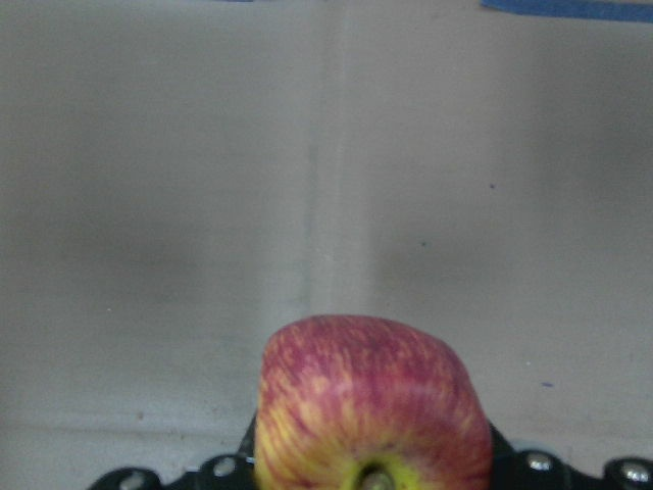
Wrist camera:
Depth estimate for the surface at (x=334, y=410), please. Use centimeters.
Around 10.5 centimeters.
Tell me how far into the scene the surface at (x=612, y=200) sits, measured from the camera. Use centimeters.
25.5 centimeters or so.
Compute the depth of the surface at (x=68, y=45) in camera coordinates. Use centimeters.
Estimated at 25.4 centimeters.
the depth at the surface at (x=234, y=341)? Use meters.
Its depth is about 0.255 meters.
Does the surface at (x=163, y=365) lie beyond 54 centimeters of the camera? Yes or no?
no
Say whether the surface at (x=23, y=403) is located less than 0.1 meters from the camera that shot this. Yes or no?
no
